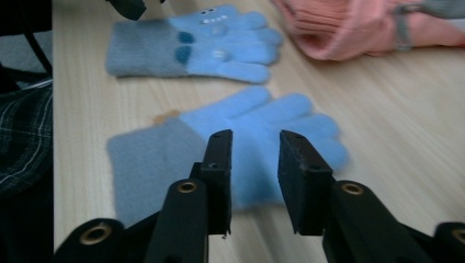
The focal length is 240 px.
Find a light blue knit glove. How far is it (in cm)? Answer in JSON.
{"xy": [215, 42], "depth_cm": 18.6}
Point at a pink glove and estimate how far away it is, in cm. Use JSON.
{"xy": [341, 30], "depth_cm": 13.8}
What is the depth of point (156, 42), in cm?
18.7
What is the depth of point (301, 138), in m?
0.092
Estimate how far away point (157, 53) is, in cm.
18.4
